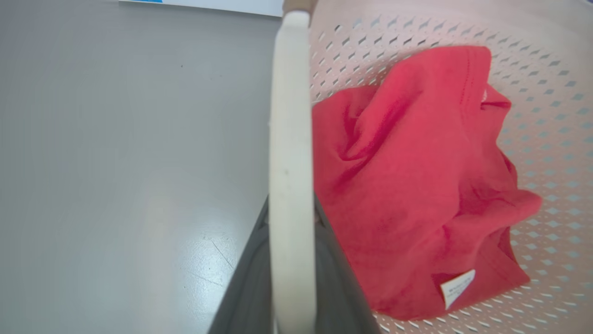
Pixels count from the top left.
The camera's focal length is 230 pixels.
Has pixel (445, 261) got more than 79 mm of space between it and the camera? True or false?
True.
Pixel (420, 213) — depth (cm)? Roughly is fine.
14 cm.
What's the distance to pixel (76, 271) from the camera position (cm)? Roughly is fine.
16 cm.
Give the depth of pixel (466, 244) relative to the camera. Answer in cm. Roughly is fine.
15 cm.
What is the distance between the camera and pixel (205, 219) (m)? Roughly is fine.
0.18 m.
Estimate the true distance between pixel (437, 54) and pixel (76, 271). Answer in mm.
307 mm.
